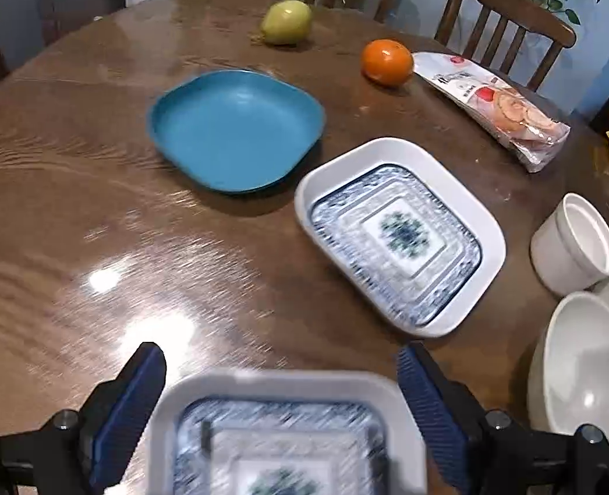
Q: Measure the round wooden table located at <51, 251> to the snack packet located at <494, 104>, straight line. (Unit: mm) A rough figure will do. Leave out the unit.
A: 459
Q: Which one is less deep in the scene, the snack packet located at <494, 104> or point <288, 471>?
A: point <288, 471>
Q: Please tell me the depth of the pear located at <284, 22> as seen from the camera. (Unit: mm) A rough figure will do. Leave out the unit.
A: 354
Q: I want the one farther from the camera, the round wooden table located at <51, 251> or the blue plate located at <236, 128>.
A: blue plate
